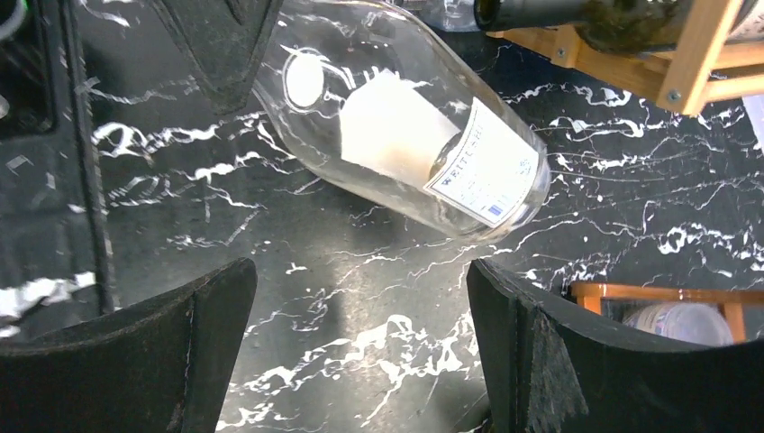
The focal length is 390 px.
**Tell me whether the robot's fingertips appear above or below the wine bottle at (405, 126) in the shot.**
The robot's fingertips appear below the wine bottle at (405, 126) in the shot.

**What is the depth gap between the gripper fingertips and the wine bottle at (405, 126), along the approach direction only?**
6.5 centimetres from the fingertips.

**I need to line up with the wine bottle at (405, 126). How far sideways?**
About 1.9 centimetres to the right, I think.

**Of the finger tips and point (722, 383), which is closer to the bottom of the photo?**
Point (722, 383) is closer to the bottom edge than the finger tips.

